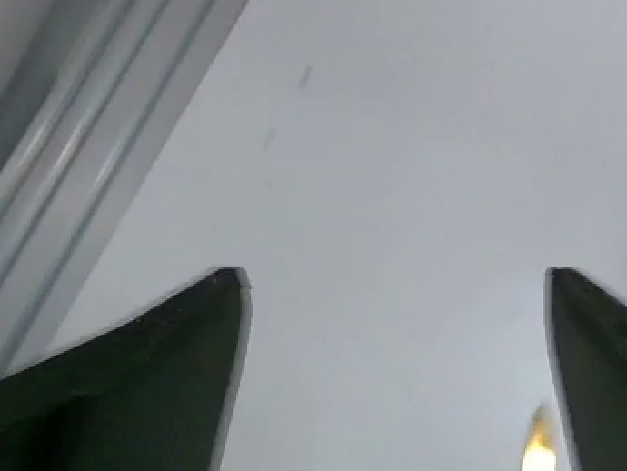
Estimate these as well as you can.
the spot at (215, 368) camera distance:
13 centimeters
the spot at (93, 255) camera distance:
47 centimeters
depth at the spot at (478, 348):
43 centimeters
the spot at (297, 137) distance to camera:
47 centimeters
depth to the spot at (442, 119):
47 centimeters
